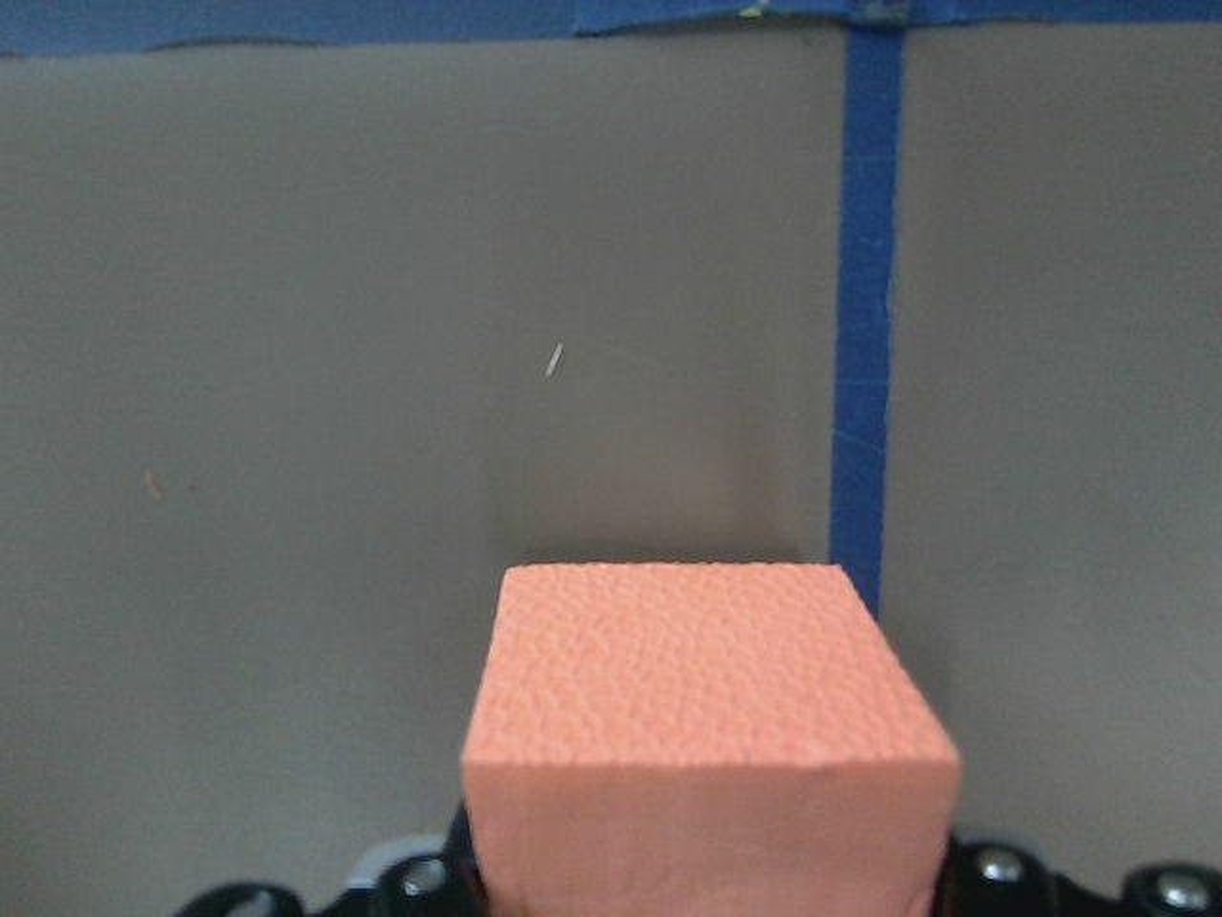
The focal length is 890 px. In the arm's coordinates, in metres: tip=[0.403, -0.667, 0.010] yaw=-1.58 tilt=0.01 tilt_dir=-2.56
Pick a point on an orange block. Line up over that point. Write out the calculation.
Orange block: pixel (701, 740)
Where the gripper would land: (676, 751)
Offset right in the image ≈ 0.001 m
Offset up in the image ≈ 0.026 m
Image right, in the arm's axes = (cos(yaw), sin(yaw)) = (cos(-1.58), sin(-1.58)) = (-0.009, -1.000)
Image up, in the arm's axes = (-sin(yaw), cos(yaw)) = (1.000, -0.009)
Move = offset right × image right + offset up × image up = 0.001 × (-0.009, -1.000) + 0.026 × (1.000, -0.009) = (0.026, -0.001) m
Target = tip + move = (0.403, -0.667) + (0.026, -0.001) = (0.429, -0.668) m
Distance to move = √(0.026² + (-0.001)²) = 0.026 m
Lined up before the move (within 0.02 m)? 0.026 ≥ 0.02, so no
